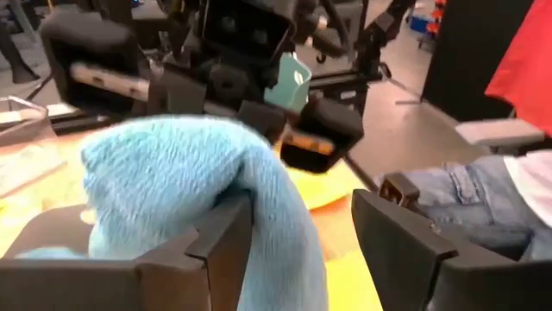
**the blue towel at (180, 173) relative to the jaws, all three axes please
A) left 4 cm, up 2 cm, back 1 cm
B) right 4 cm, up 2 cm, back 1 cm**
A

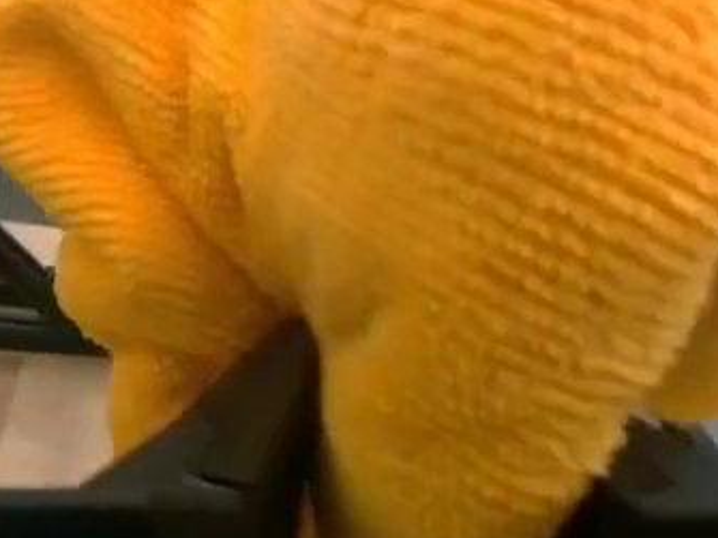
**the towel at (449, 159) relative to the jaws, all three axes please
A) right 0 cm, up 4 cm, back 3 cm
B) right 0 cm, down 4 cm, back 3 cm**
A

